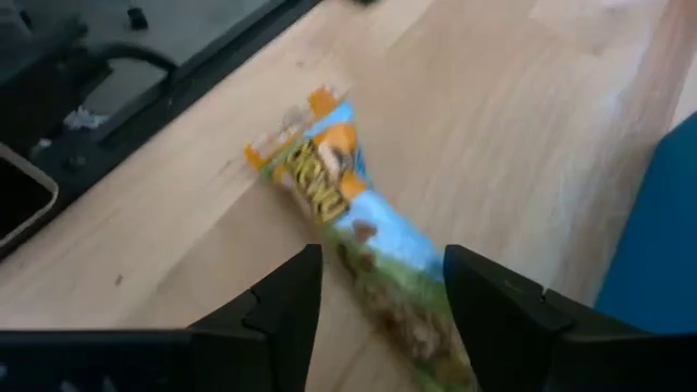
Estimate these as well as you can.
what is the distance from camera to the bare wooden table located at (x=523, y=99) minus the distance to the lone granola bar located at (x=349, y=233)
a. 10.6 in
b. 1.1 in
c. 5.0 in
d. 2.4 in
d
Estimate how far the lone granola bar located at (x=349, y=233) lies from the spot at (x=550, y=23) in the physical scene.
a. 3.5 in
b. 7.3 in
b
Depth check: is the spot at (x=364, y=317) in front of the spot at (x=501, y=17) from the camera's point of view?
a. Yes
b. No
a
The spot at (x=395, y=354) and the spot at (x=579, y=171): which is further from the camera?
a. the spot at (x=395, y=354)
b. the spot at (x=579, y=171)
b
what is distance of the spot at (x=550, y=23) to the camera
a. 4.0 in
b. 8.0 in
b
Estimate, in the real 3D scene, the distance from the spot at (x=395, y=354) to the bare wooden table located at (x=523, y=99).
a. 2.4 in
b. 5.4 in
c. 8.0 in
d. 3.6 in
b
